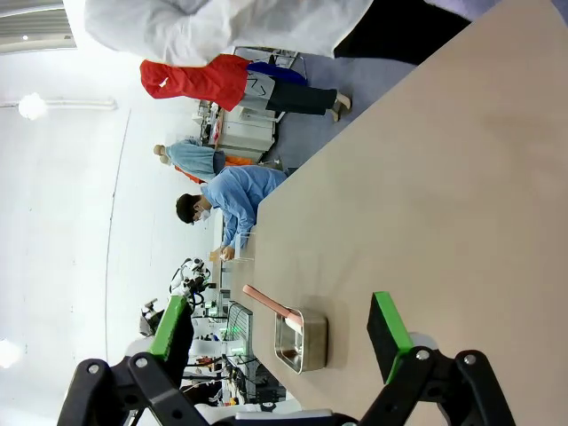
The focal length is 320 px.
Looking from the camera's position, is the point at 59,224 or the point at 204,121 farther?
the point at 204,121

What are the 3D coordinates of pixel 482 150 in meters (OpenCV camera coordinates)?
(0.210, -0.073, 0.295)

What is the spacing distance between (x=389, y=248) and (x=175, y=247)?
388.5cm

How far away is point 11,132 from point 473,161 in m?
5.139

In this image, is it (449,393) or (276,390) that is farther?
(276,390)

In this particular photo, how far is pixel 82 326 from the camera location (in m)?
3.346

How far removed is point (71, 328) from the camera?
10.774 feet

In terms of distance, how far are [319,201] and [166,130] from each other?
4.026 metres

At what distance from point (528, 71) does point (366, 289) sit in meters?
0.384

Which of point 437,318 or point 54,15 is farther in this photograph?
point 54,15

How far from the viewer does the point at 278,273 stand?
94.7cm

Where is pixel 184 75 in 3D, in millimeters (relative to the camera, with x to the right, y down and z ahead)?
(-630, -893, 1816)

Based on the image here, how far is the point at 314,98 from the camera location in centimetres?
216.1

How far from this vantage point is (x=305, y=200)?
2.563ft

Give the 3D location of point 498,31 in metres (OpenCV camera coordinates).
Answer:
(0.236, -0.207, 0.257)

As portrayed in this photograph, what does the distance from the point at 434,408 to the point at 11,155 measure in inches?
197.09

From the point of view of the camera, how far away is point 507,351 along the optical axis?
0.234 m

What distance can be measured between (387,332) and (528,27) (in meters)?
0.333

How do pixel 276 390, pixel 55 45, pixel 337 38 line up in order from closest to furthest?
pixel 337 38
pixel 276 390
pixel 55 45

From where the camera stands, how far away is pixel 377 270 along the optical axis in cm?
46.9

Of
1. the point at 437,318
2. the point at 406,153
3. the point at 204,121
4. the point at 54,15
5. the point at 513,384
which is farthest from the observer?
the point at 204,121

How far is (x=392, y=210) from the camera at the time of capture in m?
0.448

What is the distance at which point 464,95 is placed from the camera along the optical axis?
12.50 inches
